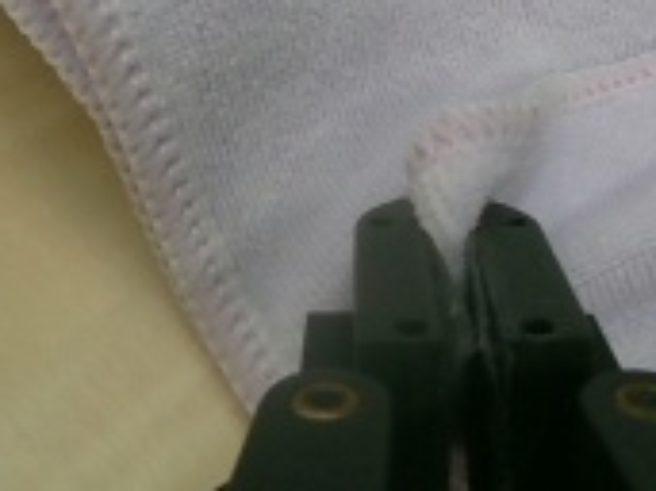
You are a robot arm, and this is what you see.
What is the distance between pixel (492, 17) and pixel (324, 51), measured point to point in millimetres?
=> roughly 30 millimetres
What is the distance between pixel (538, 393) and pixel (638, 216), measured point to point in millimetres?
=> roughly 41 millimetres
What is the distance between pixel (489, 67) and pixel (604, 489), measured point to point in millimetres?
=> roughly 68 millimetres
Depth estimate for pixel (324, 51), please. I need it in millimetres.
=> roughly 107 millimetres
